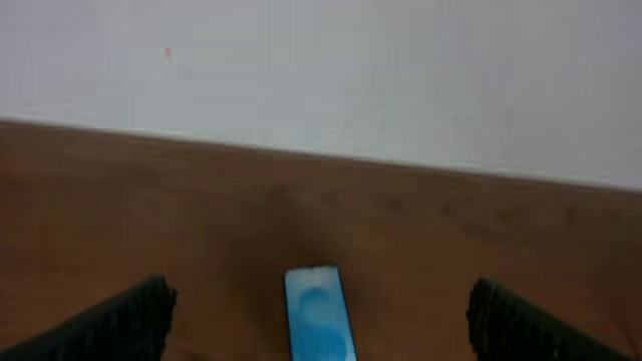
Q1. What's the along-axis gap between the gripper tips and the phone near <319, 323>? Answer in meters.
A1. About 0.206 meters

Q2. What's the horizontal offset of the phone near <319, 323> from the tool tip in this view? Answer in meters.
A2. Left 0.004 meters

Q3. how far is the phone near <319, 323> off the gripper line vertically in the hand cam
Answer in meters.
A3. Down 0.255 meters

